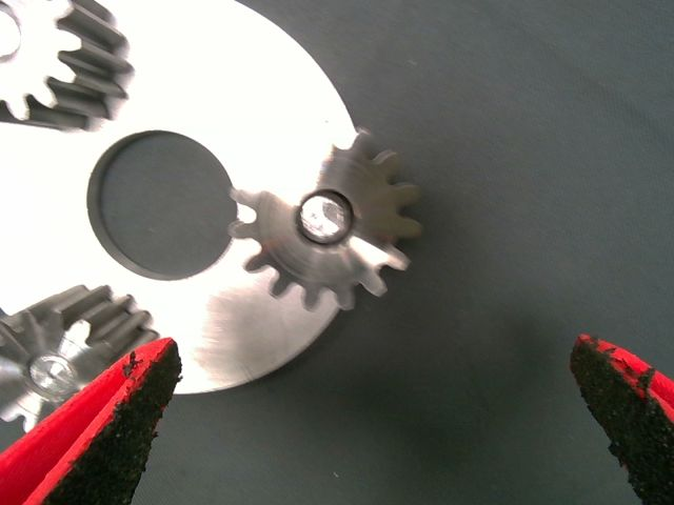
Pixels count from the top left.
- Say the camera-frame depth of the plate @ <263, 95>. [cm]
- 12.9 cm
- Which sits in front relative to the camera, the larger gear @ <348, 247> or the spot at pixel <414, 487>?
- the larger gear @ <348, 247>
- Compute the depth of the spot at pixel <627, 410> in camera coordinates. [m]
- 0.079 m
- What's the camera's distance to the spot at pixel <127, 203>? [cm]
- 14.1 cm
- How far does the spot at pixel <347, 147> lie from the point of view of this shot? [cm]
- 10.5 cm
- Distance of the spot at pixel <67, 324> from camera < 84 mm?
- no
